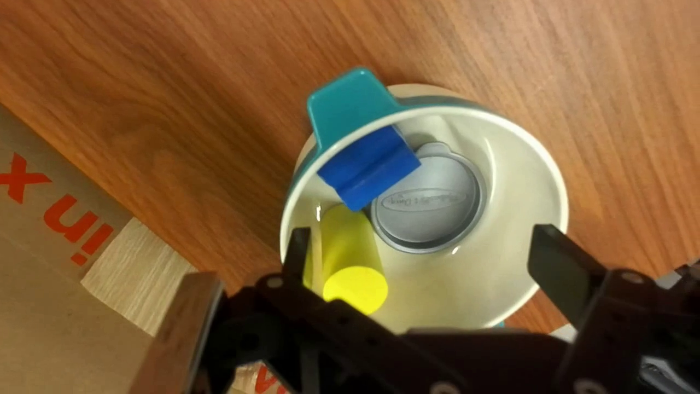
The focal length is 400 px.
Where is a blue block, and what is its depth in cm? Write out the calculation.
Position in the image: (368, 168)
Edge pixels: (335, 191), (404, 140)
Size in pixels = √((404 − 335)² + (191 − 140)²) = 86 px
Actual size ≈ 3.8 cm
Depth = focal length × actual size ÷ size in pixels = 400 × 3.8 ÷ 86 = 17.7 cm
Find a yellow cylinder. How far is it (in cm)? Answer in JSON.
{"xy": [356, 288], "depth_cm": 17.9}
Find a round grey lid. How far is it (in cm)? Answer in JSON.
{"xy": [429, 202], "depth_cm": 22.2}
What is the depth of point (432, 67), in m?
0.202
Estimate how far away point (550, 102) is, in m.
0.214
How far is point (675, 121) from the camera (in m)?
0.224
